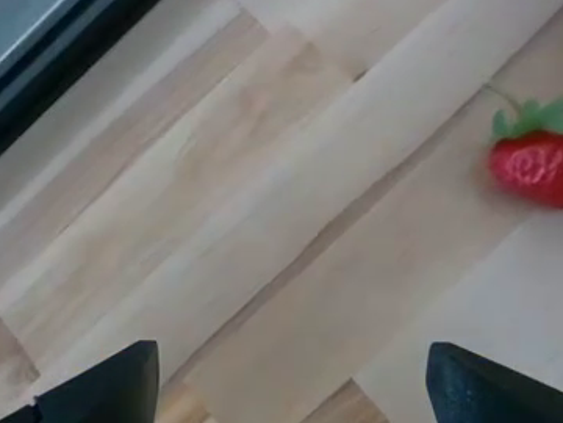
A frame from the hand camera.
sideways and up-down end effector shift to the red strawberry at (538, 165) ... Right by 8.8 cm, up by 3.2 cm.
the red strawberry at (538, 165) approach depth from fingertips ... 7.6 cm.
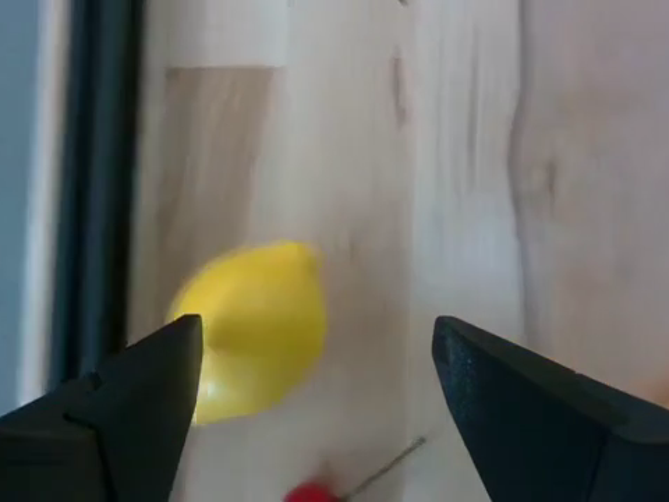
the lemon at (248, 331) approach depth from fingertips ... 2.0 cm.
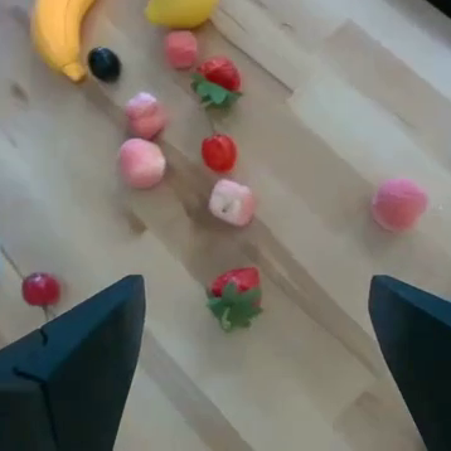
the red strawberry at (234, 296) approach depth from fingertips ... 11.6 cm.
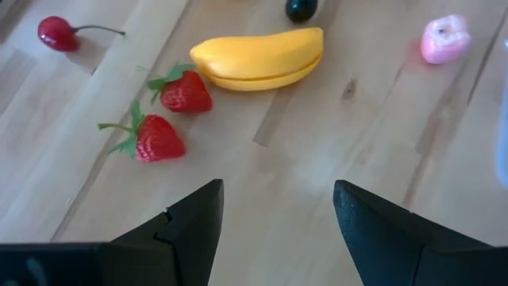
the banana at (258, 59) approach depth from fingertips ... 7.7 cm.
